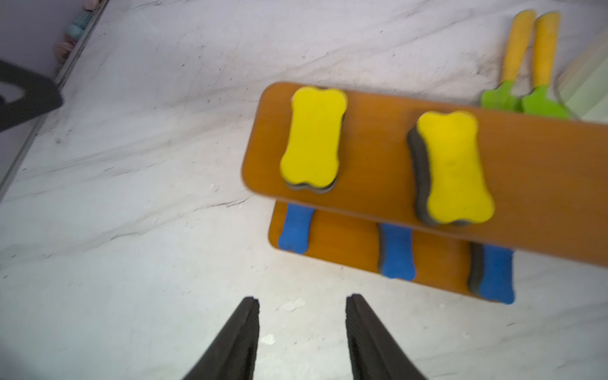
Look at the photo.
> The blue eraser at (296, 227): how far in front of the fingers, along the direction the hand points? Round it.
Roughly 6 inches.
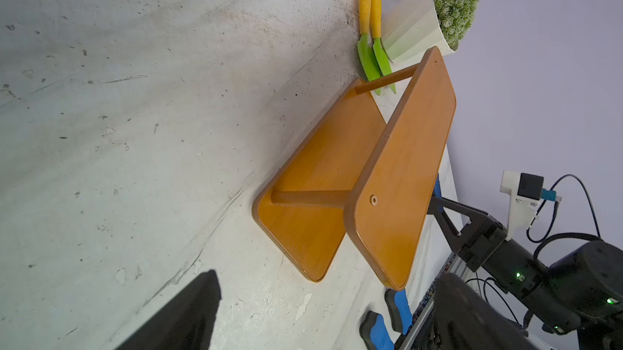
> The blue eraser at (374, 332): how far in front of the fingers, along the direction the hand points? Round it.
Roughly 6 inches.
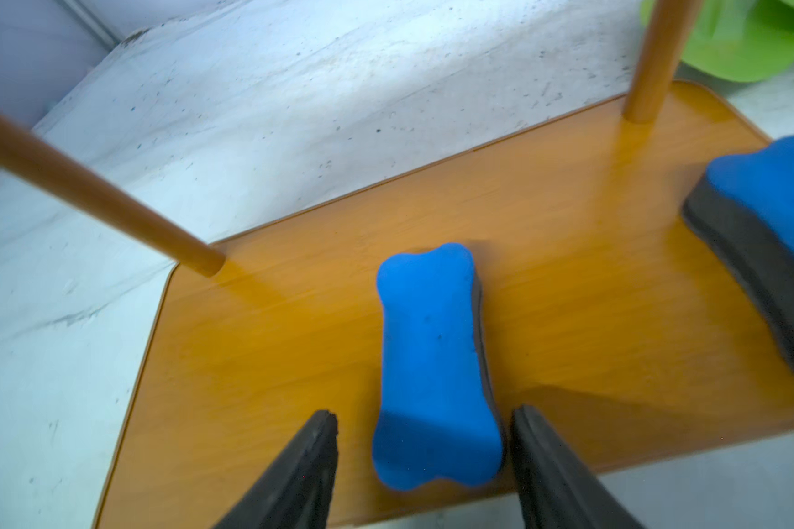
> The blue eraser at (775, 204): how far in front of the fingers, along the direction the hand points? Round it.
Roughly 1 inch.
